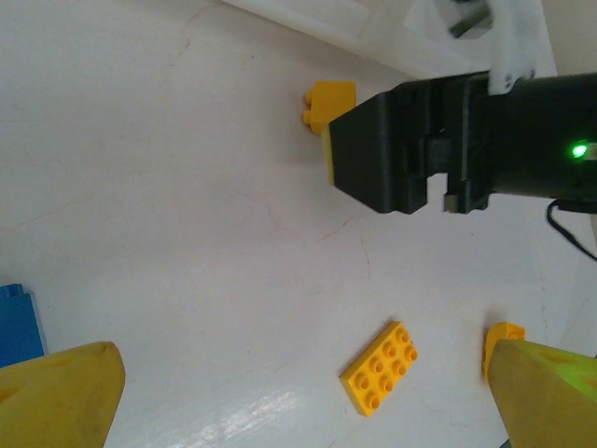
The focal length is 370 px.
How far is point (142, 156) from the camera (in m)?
0.195
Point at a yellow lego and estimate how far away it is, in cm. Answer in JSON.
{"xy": [371, 377], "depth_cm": 24.8}
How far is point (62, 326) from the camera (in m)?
0.165
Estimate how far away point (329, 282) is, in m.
0.252
